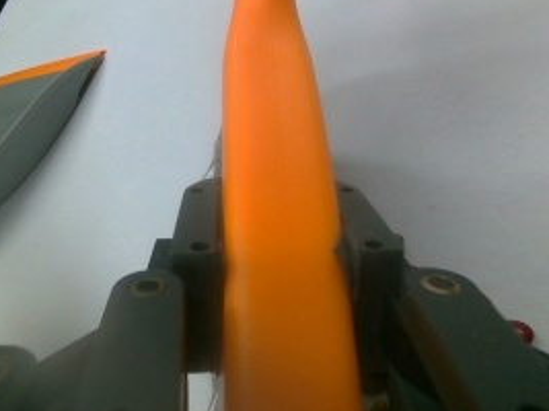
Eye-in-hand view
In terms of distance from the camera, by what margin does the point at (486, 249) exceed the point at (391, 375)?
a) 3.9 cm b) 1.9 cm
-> a
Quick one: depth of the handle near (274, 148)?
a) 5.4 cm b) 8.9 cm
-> b
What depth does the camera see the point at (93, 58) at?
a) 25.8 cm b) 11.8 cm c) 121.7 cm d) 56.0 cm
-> a
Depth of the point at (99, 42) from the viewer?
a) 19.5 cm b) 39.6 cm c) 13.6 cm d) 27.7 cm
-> d
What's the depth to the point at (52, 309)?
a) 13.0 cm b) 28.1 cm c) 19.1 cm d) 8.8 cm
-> c
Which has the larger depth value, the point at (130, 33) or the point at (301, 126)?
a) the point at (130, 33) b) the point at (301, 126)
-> a
